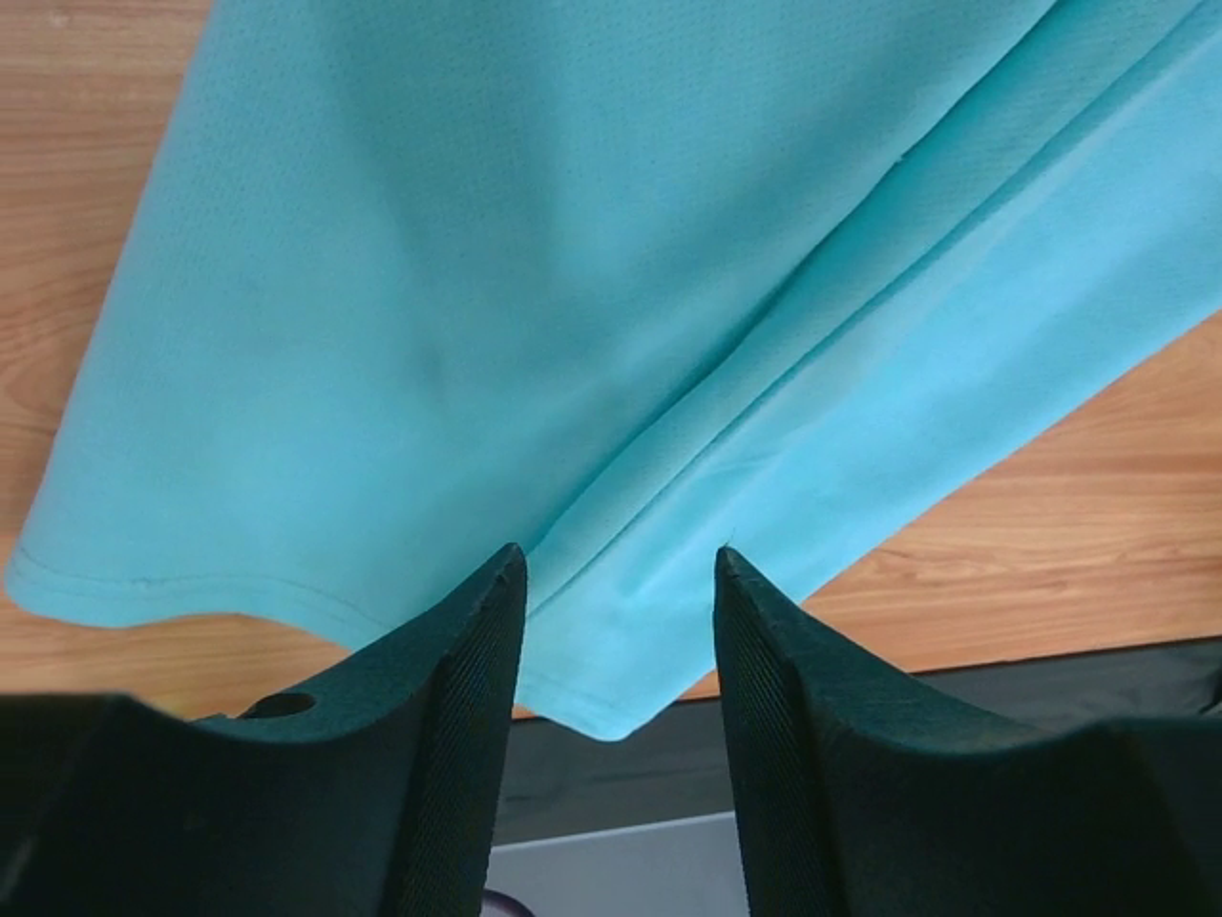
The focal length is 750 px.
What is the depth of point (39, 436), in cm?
16.4
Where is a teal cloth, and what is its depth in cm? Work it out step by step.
Pixel: (621, 287)
Endpoints: (83, 369), (1125, 369)
Span in the image = 1125 - 83 = 1042 px
Real span ≈ 24.4 cm
Depth = focal length * real span / span in the image = 750 * 24.4 / 1042 = 17.6 cm
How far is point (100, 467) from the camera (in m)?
0.16
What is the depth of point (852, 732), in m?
0.07
